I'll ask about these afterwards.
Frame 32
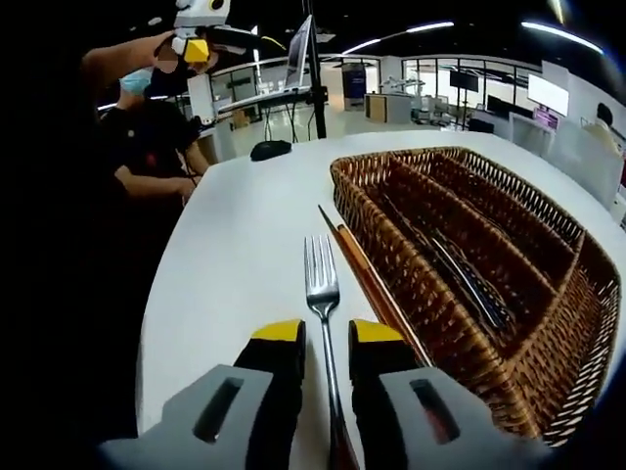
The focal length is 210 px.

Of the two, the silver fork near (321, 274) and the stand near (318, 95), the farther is the stand.
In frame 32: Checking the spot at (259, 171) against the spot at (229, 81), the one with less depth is the spot at (259, 171).
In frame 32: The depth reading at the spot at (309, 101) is 62.6 centimetres.
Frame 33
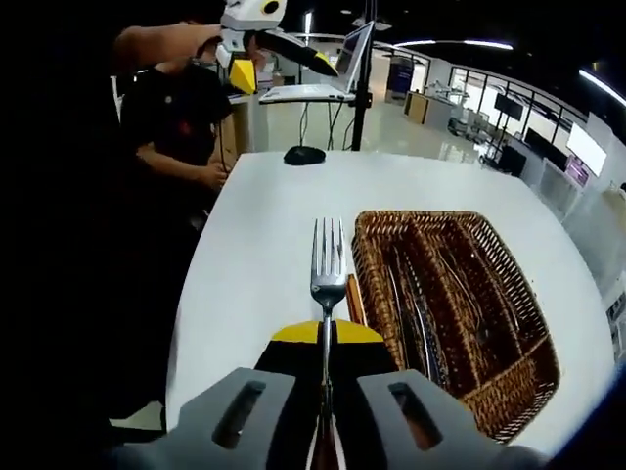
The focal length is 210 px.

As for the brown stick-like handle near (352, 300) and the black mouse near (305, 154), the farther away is the black mouse.
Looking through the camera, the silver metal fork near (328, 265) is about 15.1 centimetres away.
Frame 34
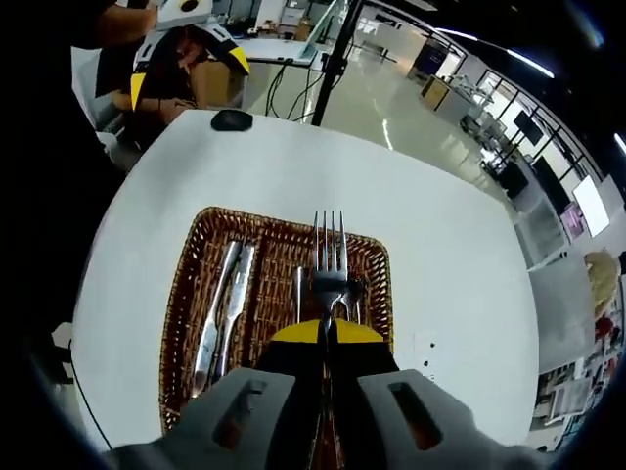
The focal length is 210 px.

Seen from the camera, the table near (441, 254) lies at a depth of 37.7 centimetres.
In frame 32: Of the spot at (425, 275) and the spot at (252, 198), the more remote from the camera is the spot at (252, 198).
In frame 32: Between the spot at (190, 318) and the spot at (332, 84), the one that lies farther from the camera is the spot at (332, 84).
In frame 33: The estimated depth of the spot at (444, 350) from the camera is 17.8 centimetres.
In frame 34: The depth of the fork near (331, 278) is 15.0 centimetres.
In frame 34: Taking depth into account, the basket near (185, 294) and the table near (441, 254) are 44.4 centimetres apart.
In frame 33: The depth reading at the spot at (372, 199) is 39.9 centimetres.
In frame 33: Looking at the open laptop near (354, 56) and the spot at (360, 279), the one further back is the open laptop near (354, 56).
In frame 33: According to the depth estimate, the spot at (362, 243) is 24.6 centimetres from the camera.
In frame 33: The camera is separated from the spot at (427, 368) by 16.9 centimetres.
